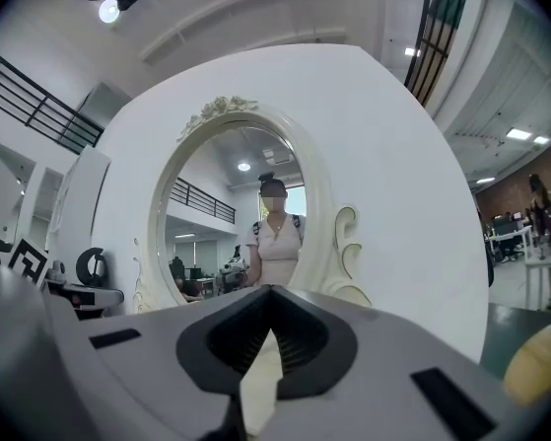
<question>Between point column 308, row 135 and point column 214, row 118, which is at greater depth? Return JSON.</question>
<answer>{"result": "point column 214, row 118"}</answer>
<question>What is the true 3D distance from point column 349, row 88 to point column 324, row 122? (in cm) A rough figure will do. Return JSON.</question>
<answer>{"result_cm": 21}</answer>
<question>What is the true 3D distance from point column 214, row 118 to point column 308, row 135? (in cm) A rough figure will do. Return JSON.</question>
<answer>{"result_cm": 32}</answer>
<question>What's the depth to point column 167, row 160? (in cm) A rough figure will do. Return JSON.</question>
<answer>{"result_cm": 42}</answer>
